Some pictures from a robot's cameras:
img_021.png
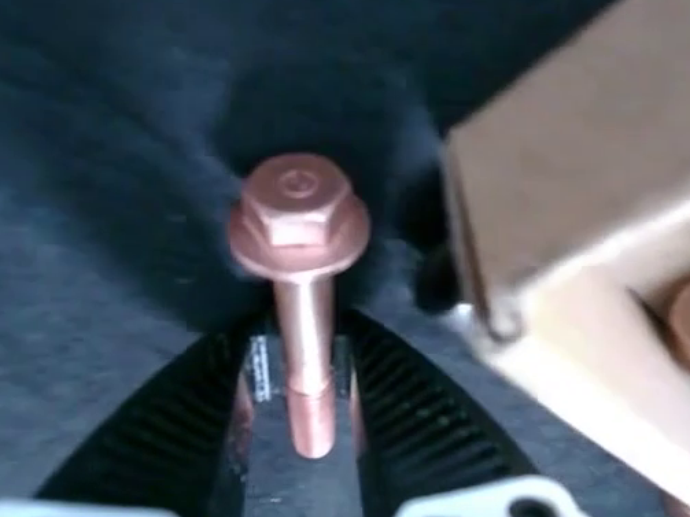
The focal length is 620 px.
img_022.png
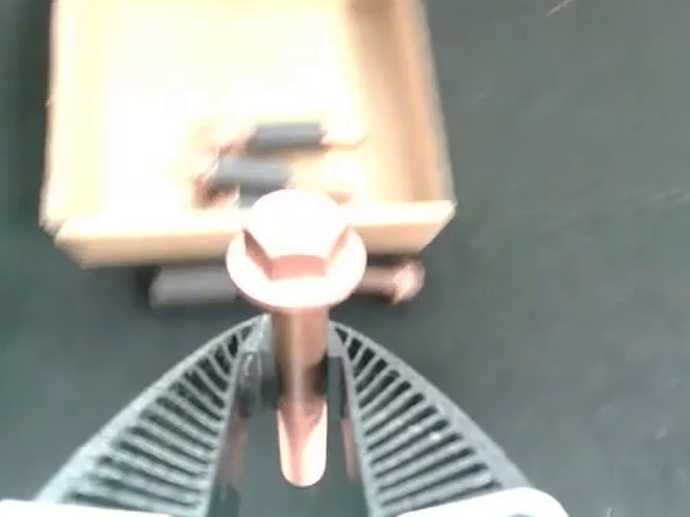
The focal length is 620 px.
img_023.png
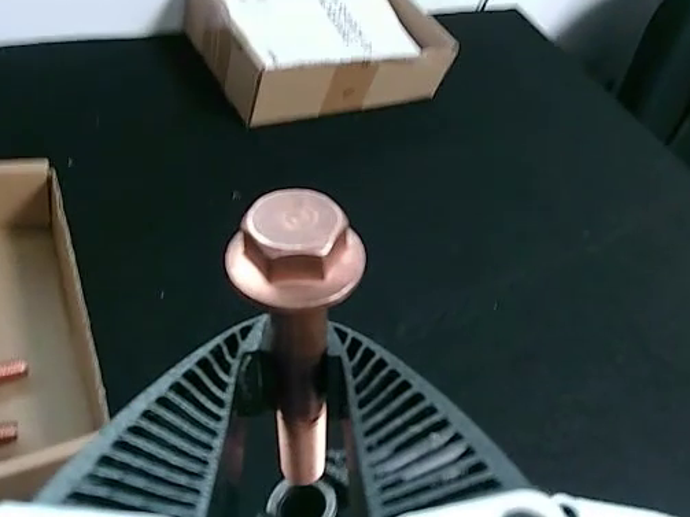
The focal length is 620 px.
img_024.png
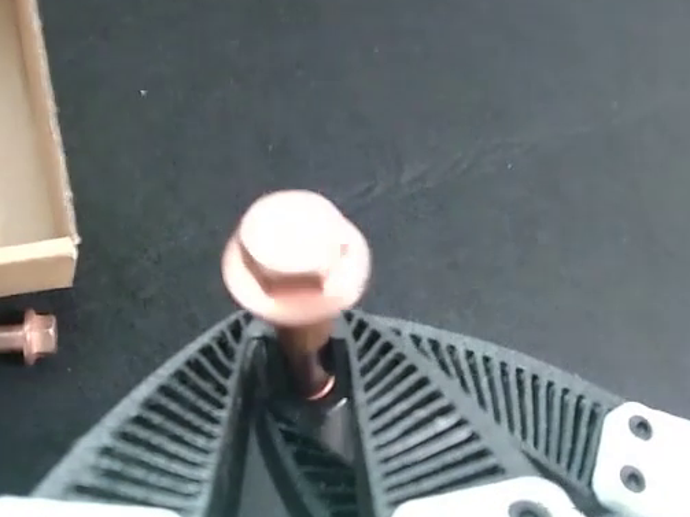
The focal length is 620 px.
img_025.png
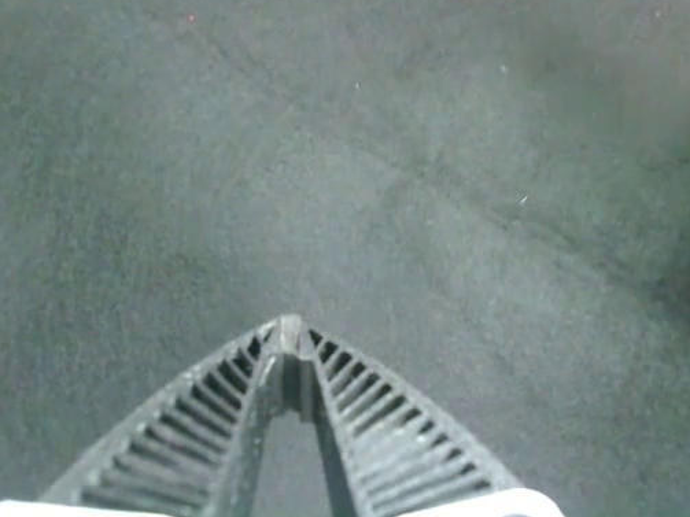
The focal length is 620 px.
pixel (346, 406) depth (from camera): 0.105 m
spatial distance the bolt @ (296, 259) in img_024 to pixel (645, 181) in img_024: 0.321 m
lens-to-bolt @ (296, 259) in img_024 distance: 0.098 m
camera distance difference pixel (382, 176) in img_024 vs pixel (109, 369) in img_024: 0.063 m
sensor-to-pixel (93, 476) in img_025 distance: 0.086 m
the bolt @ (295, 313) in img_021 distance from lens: 0.106 m
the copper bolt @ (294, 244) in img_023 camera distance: 0.099 m
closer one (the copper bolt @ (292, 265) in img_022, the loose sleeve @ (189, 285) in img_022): The copper bolt
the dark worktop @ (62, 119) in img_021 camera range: 0.102 m
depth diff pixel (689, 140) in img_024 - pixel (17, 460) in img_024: 0.150 m
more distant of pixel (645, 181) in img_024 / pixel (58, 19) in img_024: Pixel (645, 181) in img_024
